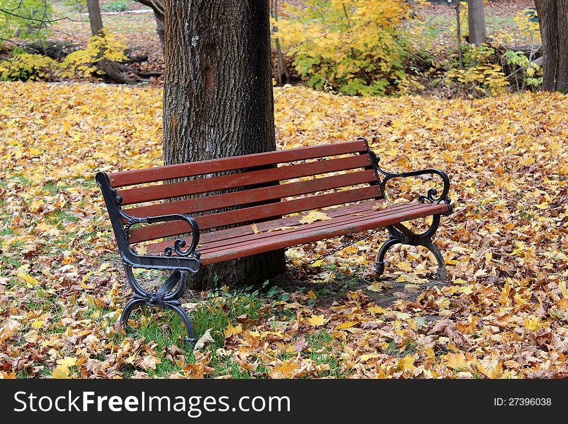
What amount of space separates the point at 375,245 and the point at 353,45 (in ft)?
25.9

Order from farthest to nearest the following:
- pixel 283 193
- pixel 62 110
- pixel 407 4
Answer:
1. pixel 407 4
2. pixel 62 110
3. pixel 283 193

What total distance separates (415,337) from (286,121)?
574 centimetres

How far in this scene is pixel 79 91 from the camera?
11.1 metres

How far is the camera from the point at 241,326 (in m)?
3.55

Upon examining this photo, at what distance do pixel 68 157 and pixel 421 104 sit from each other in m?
5.84

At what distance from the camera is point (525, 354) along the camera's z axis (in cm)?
314

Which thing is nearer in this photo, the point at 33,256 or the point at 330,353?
the point at 330,353

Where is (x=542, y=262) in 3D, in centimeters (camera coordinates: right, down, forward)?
(189, 37, 456)

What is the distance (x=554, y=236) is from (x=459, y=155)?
227 cm

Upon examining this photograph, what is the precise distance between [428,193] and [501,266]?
74 centimetres

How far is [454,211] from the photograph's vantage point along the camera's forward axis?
567cm

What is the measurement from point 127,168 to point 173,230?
11.2ft

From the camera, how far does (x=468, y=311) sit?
12.5ft

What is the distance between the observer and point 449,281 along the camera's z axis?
14.3 ft

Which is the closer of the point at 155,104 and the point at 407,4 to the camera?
the point at 155,104

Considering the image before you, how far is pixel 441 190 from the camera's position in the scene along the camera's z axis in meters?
6.32

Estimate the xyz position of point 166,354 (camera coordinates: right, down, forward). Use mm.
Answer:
(-623, 754, 3309)

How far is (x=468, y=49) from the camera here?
557 inches

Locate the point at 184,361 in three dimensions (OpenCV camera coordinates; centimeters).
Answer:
(-51, 76, 320)

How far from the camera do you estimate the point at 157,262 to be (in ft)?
11.1
